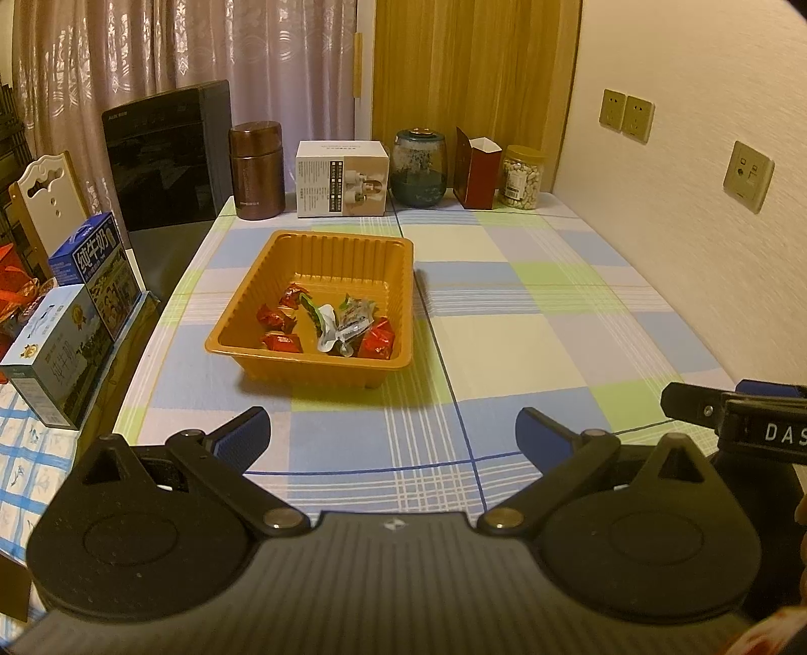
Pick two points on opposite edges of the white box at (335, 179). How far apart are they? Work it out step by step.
Physical size ≈ 18.2 cm
Opposite edges: (296, 179), (388, 179)
Apparent size = 388 − 296 = 92 px
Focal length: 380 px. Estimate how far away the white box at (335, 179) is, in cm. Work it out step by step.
Distance from the camera = focal length × physical size / apparent size = 380 × 18.2 / 92 = 75.2 cm
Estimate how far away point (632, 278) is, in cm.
62.9
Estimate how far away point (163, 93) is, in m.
0.720
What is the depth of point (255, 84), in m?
1.343
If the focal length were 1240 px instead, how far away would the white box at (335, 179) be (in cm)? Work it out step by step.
Distance from the camera = focal length × physical size / apparent size = 1240 × 18.2 / 92 = 245.3 cm
